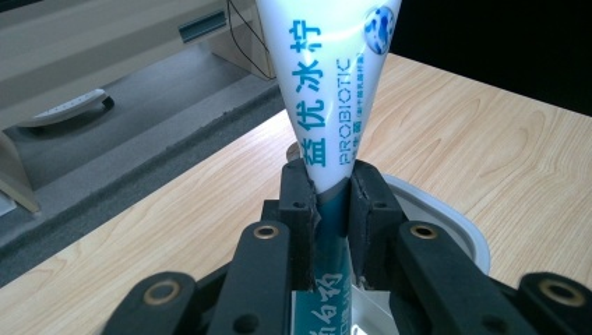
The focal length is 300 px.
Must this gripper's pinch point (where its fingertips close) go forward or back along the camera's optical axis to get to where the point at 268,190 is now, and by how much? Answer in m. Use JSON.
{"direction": "forward", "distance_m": 0.201}

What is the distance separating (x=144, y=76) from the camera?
1.802m

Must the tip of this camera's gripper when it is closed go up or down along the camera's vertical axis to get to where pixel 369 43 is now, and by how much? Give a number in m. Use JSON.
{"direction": "up", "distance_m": 0.037}

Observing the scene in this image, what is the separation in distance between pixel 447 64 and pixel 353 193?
1314 millimetres

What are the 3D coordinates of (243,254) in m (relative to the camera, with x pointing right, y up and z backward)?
(-0.011, -0.018, -0.063)

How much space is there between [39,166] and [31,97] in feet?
1.630

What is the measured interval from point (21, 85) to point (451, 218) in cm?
127.6

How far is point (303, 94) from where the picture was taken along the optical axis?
7.9 cm

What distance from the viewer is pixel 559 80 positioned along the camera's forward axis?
94.0 cm

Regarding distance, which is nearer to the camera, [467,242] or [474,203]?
[467,242]

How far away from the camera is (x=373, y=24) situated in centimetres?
7.1

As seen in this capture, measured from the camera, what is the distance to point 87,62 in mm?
1039

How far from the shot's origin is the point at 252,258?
6.3cm

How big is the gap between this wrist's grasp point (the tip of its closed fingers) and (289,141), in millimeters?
253

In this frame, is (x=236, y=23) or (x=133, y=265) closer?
(x=133, y=265)

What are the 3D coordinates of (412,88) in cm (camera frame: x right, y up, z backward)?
(15.7, 10.7, -40.8)

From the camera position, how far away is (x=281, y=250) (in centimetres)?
6.5

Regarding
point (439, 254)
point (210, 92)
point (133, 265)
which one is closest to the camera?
point (439, 254)

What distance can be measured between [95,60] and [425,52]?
4.114 ft

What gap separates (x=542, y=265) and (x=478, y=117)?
0.605ft

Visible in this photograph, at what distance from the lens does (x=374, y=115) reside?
0.379 metres

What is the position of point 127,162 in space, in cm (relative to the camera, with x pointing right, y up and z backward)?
(-72.1, 2.2, -129.0)

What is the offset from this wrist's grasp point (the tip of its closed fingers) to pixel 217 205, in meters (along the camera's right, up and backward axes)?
(-0.090, -0.031, -0.195)

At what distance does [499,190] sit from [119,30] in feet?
4.048

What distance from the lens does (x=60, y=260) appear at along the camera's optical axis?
0.925ft

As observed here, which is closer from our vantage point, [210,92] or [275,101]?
[275,101]

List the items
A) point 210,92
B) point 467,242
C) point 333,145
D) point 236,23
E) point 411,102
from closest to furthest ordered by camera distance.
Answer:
point 333,145 → point 467,242 → point 411,102 → point 236,23 → point 210,92
